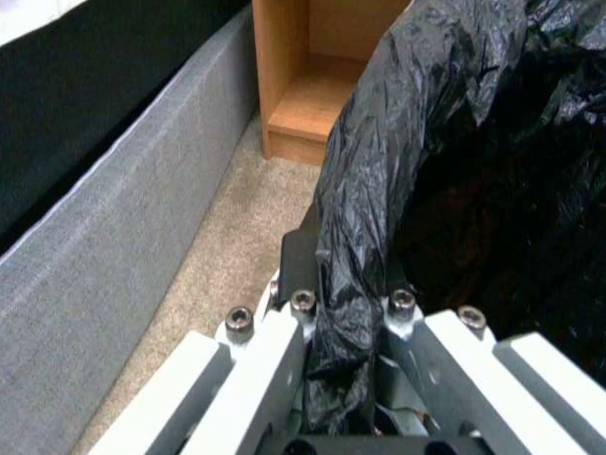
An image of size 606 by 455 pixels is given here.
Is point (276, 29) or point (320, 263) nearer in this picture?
point (320, 263)

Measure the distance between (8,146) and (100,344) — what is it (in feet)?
0.621

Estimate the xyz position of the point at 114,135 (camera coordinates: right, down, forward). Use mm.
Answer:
(-248, -91, 417)

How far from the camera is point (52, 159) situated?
1.113ft

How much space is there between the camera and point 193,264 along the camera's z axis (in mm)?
544

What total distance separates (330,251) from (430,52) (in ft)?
0.222

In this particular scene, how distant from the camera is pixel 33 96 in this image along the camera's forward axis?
30.9cm

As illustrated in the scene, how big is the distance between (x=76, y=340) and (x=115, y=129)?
202 mm

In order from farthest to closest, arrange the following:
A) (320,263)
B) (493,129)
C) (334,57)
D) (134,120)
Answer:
(334,57), (134,120), (493,129), (320,263)

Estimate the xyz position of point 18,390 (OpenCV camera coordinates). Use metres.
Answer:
(-0.271, 0.116, 0.301)

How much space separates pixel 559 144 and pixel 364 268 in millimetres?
136

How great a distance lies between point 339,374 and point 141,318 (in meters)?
0.442

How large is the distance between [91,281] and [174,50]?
1.003ft

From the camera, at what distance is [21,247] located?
1.031 ft

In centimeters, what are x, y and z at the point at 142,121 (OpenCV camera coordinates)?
(-22.8, -11.3, 45.2)

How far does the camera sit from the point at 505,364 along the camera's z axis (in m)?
0.079

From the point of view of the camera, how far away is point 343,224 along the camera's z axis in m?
0.100

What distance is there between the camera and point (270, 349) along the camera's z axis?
0.081 metres

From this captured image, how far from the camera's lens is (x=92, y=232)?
0.354 meters

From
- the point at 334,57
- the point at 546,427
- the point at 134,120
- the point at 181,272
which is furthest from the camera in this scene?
the point at 334,57

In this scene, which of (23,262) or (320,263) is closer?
(320,263)

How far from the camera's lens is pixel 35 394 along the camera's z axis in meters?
0.318

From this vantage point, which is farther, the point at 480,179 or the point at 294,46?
the point at 294,46
